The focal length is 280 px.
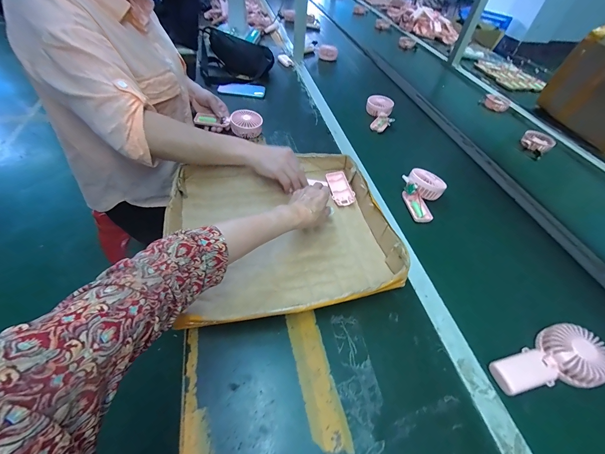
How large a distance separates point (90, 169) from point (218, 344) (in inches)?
25.21

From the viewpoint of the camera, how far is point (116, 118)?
19.22 inches

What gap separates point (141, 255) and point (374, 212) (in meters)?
0.439

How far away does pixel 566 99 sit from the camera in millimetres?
1055

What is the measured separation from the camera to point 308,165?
672 mm

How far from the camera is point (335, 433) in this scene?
0.358m

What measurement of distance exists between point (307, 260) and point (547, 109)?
4.138ft

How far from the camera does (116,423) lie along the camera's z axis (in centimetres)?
64.3

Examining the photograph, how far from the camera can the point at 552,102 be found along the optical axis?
109.9 cm

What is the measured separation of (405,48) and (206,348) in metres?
1.899

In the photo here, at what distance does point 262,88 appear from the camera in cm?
104.1

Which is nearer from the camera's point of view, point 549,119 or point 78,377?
point 78,377

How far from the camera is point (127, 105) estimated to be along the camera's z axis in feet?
1.601

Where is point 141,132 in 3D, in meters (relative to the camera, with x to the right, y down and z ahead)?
(-0.294, -0.172, 0.503)

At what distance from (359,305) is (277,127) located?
630mm

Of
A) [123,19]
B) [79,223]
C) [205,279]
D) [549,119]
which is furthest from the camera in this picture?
[79,223]

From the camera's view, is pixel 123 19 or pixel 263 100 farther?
pixel 263 100

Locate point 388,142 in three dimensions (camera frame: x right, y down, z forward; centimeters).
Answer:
(27.5, -27.0, 88.5)

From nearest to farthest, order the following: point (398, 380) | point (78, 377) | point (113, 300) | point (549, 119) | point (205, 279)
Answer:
1. point (78, 377)
2. point (113, 300)
3. point (205, 279)
4. point (398, 380)
5. point (549, 119)

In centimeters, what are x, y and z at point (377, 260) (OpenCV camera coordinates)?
(14.8, 6.7, 54.3)

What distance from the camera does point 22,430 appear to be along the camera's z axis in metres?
0.146

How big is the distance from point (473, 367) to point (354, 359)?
0.606ft

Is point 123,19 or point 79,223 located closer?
point 123,19
